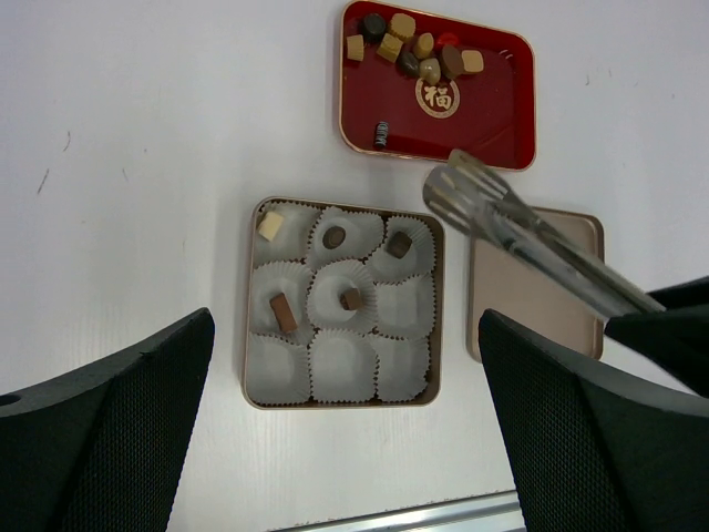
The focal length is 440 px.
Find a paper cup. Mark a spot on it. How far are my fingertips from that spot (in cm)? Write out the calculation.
Where the fingertips would meet: pixel (345, 322), depth ≈ 14.9 cm
Paper cup: pixel (343, 359), depth ≈ 41.4 cm
Forward = object depth - fingertip depth = 41.4 - 14.9 = 26.5 cm
Right of the fingertips ≈ -0.8 cm
Down from the fingertips ≈ 6.8 cm
Distance = √(forward² + right² + down²) = √(26.5² + (-0.8)² + 6.8²) = 27.4 cm
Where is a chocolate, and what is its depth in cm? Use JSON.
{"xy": [400, 244], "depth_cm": 44.5}
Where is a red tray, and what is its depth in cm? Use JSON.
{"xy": [489, 124], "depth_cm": 50.8}
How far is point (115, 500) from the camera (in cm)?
8.7
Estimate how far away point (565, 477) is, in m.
0.092
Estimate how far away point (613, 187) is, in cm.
56.0
